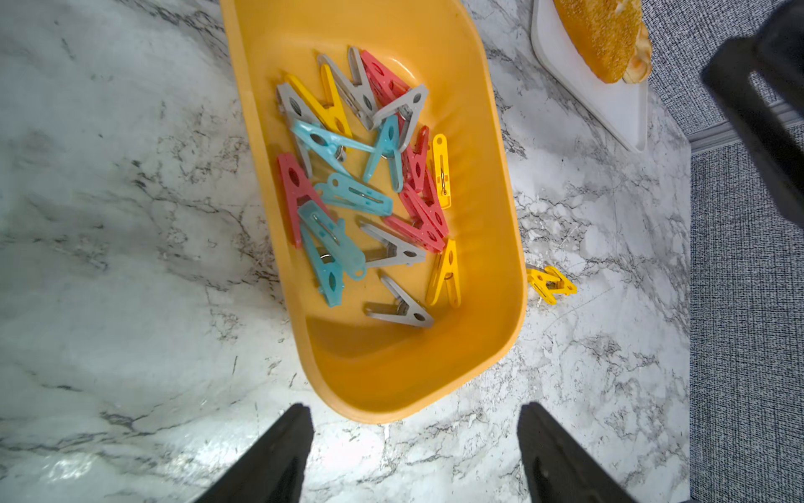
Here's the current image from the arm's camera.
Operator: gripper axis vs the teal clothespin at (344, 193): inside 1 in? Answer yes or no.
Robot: No.
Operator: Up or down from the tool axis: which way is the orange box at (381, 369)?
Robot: Down.
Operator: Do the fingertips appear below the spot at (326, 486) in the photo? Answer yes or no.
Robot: No.
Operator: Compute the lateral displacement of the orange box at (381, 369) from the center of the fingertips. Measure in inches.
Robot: Left 0.7 in.
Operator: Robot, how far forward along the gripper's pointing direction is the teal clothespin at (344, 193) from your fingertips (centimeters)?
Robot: 11.5 cm.
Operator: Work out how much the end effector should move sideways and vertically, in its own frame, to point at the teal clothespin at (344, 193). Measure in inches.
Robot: Left 1.6 in, up 1.6 in.
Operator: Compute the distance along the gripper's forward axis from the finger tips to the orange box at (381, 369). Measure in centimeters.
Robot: 7.5 cm.
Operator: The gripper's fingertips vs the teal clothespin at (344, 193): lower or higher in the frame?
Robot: Lower.
